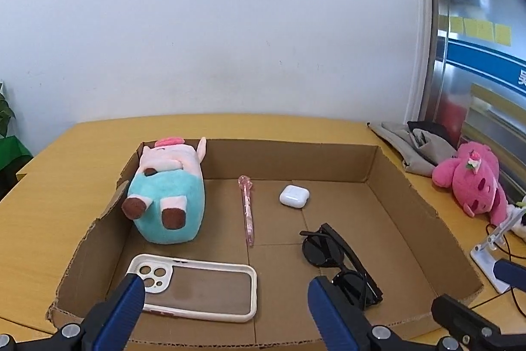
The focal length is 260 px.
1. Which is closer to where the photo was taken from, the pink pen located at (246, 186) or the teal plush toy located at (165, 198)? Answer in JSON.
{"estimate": "teal plush toy"}
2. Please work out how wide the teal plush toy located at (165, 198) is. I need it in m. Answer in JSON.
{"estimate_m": 0.095}
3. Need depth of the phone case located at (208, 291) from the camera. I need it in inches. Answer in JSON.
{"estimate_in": 11.4}
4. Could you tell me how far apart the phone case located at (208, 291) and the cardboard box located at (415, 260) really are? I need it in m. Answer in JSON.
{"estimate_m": 0.308}
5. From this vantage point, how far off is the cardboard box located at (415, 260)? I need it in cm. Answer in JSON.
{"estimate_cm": 31.5}
